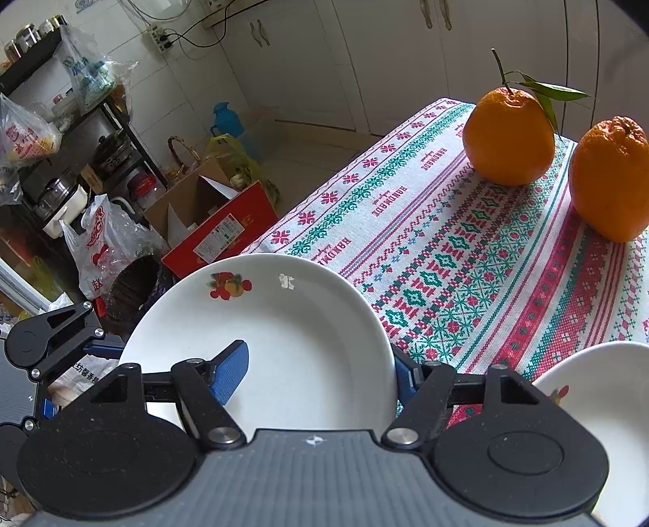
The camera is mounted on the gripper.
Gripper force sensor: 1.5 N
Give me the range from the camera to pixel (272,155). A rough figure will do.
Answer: About 143 cm.
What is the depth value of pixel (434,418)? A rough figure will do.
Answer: About 6 cm.
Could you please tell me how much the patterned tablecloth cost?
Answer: Sorry, I can't tell its price from a photo.
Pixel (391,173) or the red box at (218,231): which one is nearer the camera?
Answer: Pixel (391,173).
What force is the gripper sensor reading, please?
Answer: It reads 1.5 N.
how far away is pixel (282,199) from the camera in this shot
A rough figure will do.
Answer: About 119 cm.
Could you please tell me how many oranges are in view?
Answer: There are two oranges in view.
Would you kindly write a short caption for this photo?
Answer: A robot gripper reaches over a white plate beside a colourful patterned tablecloth with oranges in a kitchen.
